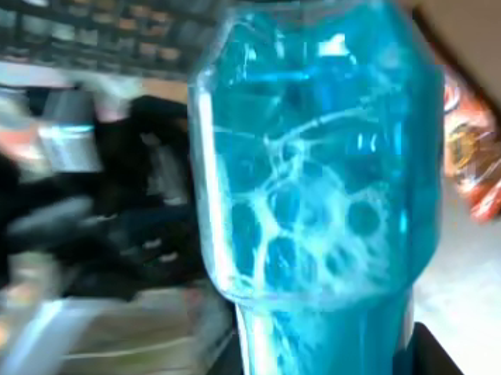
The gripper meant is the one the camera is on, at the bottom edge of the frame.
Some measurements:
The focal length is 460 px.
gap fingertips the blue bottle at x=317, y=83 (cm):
6
